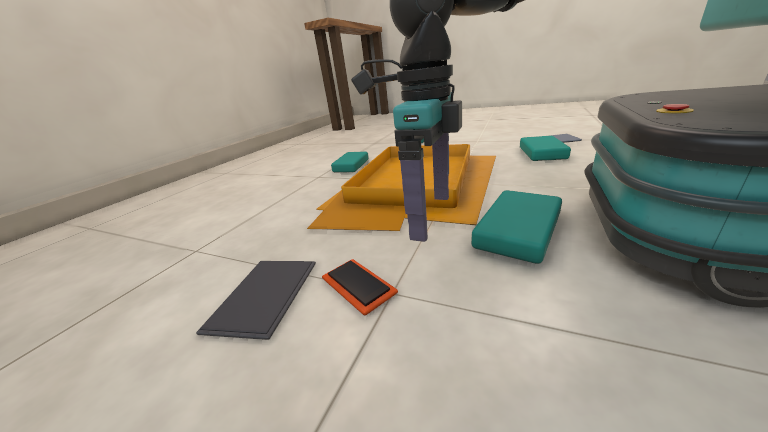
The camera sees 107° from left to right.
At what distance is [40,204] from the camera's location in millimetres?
1080

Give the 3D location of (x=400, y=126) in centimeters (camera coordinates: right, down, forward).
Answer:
(2.0, -10.7, 34.1)

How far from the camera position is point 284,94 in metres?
2.304

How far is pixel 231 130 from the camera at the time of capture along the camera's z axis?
6.256 feet

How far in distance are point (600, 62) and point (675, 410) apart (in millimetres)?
2538

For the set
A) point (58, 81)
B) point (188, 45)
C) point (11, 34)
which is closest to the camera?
point (11, 34)

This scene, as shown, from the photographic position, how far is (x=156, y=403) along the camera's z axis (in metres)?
0.415

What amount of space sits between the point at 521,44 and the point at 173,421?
279.5 centimetres

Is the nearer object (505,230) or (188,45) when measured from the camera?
(505,230)

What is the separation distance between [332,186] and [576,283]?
0.876 m

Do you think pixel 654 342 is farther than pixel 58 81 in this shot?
No

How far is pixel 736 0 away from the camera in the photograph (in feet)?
1.506

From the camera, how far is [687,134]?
0.394 m

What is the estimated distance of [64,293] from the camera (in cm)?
69.3

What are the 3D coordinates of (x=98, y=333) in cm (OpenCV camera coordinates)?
(-55.8, 23.0, 55.7)

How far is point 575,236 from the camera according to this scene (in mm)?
662

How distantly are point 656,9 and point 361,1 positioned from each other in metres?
2.161

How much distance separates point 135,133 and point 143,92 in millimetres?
215

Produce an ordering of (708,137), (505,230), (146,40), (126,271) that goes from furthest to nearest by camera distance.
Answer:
(146,40)
(126,271)
(505,230)
(708,137)

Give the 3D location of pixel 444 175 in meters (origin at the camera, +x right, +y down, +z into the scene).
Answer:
(0.103, -0.069, 0.484)

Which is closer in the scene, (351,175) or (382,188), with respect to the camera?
(382,188)

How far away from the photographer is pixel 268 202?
107.6 cm

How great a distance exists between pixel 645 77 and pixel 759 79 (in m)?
0.589
